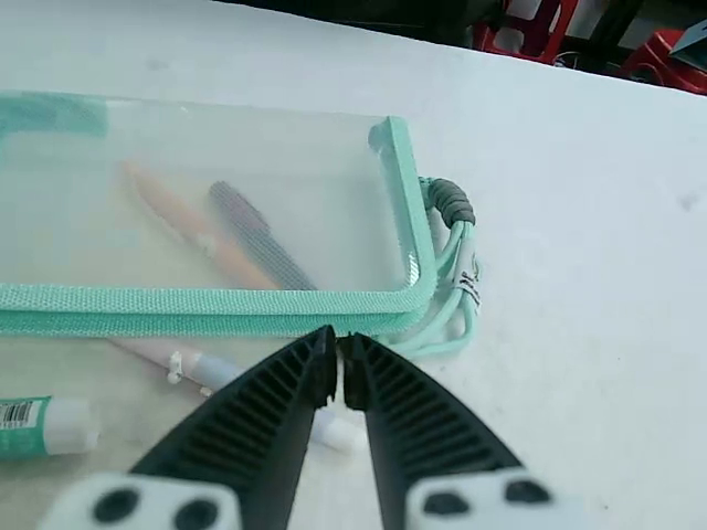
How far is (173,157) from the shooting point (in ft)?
0.887

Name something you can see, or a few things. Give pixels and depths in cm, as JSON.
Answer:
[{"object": "white pen", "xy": [188, 362], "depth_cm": 18.7}]

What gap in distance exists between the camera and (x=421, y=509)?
0.238 feet

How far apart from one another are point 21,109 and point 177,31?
147mm

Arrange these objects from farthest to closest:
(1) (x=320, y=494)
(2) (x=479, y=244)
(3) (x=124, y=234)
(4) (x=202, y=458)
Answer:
1. (2) (x=479, y=244)
2. (3) (x=124, y=234)
3. (1) (x=320, y=494)
4. (4) (x=202, y=458)

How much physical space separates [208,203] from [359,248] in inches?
3.17

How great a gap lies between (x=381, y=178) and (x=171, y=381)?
163 mm

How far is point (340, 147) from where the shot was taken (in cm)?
30.2

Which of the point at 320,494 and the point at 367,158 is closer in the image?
the point at 320,494

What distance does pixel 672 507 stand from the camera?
200 millimetres

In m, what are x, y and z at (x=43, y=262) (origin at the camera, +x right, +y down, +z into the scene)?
(-0.138, -0.001, 0.215)

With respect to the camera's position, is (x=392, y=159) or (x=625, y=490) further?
(x=392, y=159)

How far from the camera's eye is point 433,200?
26.7 centimetres

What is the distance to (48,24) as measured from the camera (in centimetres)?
32.7

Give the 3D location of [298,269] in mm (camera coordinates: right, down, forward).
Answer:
(-31, 2, 238)

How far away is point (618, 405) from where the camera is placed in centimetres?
22.4

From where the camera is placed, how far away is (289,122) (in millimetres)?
308

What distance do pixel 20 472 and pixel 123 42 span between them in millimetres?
275
